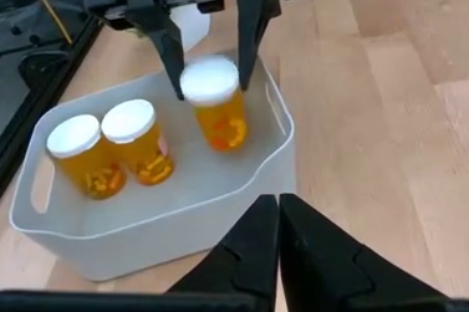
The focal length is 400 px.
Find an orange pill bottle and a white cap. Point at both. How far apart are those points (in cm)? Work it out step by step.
Orange pill bottle: at (131, 127), depth ≈ 32.8 cm
White cap: at (76, 134), depth ≈ 33.4 cm
Gap across the image ≈ 4.7 cm
Depth gap = 33.4 - 32.8 = 0.6 cm
Straight-line distance = √(gap across the image² + depth gap²) = √(4.7² + 0.6²) = 4.7 cm
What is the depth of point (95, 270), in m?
0.287
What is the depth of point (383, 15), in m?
0.468
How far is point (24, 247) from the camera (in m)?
0.343
